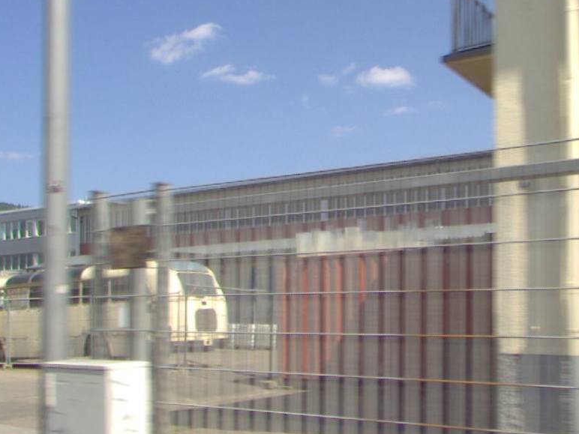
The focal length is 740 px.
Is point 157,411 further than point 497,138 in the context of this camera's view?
No

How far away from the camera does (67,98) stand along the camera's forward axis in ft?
15.0

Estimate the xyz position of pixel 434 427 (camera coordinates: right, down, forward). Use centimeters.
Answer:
(188, 262, 920)

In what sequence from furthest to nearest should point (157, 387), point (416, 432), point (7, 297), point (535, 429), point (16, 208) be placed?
1. point (16, 208)
2. point (7, 297)
3. point (416, 432)
4. point (535, 429)
5. point (157, 387)

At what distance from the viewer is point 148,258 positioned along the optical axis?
442cm

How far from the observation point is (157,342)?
14.4 ft

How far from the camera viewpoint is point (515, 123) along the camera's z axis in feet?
23.0

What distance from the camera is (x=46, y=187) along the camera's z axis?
14.6 ft

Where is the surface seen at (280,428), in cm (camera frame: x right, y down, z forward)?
(-12, 276, 980)

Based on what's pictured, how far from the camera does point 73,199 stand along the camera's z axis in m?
4.51

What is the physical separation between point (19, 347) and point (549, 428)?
1952cm

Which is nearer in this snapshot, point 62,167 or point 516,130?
point 62,167

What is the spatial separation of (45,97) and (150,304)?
1.37 m

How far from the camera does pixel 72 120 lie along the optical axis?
4667 millimetres

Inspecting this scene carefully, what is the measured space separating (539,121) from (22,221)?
8233 centimetres

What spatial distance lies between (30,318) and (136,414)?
1989 cm

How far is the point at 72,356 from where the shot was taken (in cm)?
444

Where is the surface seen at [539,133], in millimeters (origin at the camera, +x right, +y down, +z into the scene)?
(2365, -750, 6863)

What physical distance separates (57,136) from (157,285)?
102cm

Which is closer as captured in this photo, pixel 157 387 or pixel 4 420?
pixel 157 387

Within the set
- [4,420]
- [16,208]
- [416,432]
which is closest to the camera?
[416,432]

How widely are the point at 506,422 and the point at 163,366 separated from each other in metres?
3.79

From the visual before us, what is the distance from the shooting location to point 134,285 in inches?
186
